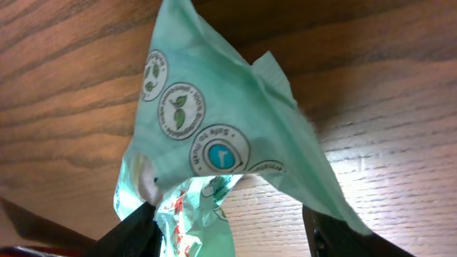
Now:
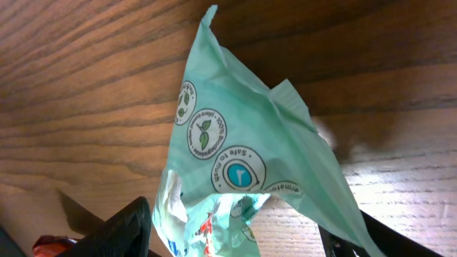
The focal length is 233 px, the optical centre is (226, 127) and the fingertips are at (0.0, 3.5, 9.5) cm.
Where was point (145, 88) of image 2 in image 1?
[70, 73]
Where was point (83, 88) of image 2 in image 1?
[2, 78]
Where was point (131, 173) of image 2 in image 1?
[72, 166]
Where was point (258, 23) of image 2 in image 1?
out of view
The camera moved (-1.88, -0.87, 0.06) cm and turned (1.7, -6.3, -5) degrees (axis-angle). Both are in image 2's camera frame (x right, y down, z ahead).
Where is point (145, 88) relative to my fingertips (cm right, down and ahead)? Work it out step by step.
Same point in image 1: (70, 73)
Lens distortion: small
With the camera's turn undone = (70, 73) rotated by (-1.7, 6.3, 5) degrees = (110, 72)
Shift in x = 110 − 145 = -35 px
Pixels from centre = 110 − 226 = -116 px
Depth = (focal length × move right − pixels from centre × move ahead) ÷ shift = (233 × (-1.88) − (-116) × 0.06) ÷ (-35) = (-438.04 − (-6.96)) ÷ (-35) = -431.08 ÷ (-35) = 12.3 cm
Right of the camera = (x − centre x) × depth ÷ focal length = (145 − 226) × 12.3 ÷ 233 = -4.3 cm
Down from the camera = (y − centre y) × depth ÷ focal length = (88 − 127) × 12.3 ÷ 233 = -2.1 cm
From the fingertips = (right, down, depth) − fingertips = (-4.3, -2.1, 12.3) − (0.0, 3.5, 9.5) = (-4.3, -5.6, 2.8) cm
Between the fingers? no
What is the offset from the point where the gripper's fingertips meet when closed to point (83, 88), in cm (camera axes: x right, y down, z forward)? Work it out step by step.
Same point in image 1: (2, 78)
Lens distortion: small
With the camera's turn undone = (2, 78) rotated by (-1.7, 6.3, 5) degrees = (52, 73)
Shift in x = 52 − 83 = -31 px
Pixels from centre = 52 − 226 = -174 px
Depth = (focal length × move right − pixels from centre × move ahead) ÷ shift = (233 × (-1.88) − (-174) × 0.06) ÷ (-31) = (-438.04 − (-10.44)) ÷ (-31) = -427.6 ÷ (-31) = 13.8 cm
Right of the camera ≈ -8.6 cm
Down from the camera ≈ -2.4 cm
From the fingertips = (right, down, depth) − fingertips = (-8.6, -2.4, 13.8) − (0.0, 3.5, 9.5) = (-8.6, -5.9, 4.3) cm
Between the fingers? no
